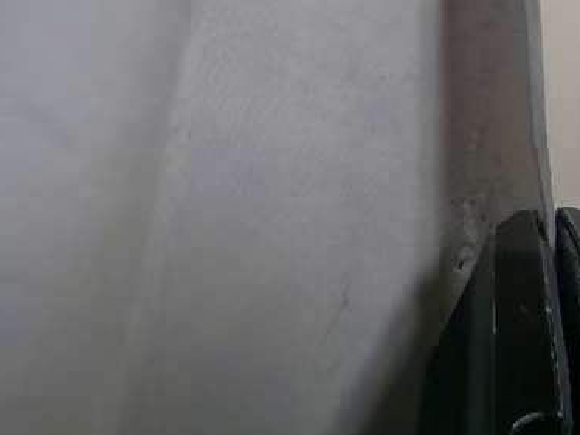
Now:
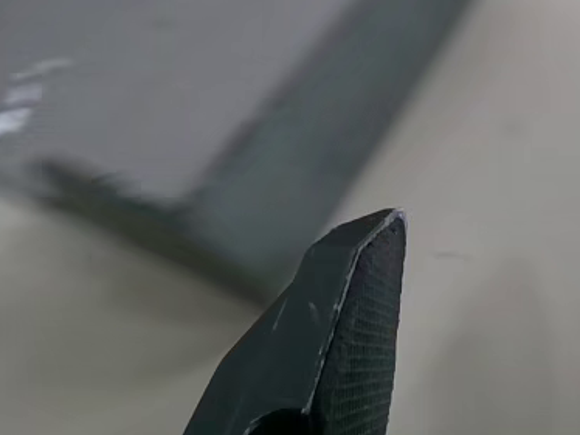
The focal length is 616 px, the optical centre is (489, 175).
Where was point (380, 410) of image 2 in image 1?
on the gripper
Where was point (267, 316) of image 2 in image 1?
on the gripper
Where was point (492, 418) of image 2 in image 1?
out of view
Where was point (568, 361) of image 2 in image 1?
out of view
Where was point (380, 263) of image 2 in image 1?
on the gripper
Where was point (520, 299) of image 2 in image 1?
out of view
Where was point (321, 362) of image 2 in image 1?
on the gripper
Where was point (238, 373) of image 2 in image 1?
on the gripper
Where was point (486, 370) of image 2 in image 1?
out of view
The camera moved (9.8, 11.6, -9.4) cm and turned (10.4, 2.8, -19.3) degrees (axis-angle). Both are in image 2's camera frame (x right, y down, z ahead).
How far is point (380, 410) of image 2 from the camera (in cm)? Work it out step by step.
Match in image 1: it moves with the camera, so can't triangulate
Depth by eye: about 8.1 cm
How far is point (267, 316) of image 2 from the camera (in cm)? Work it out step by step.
Match in image 1: it moves with the camera, so can't triangulate
Depth by eye: about 6.8 cm
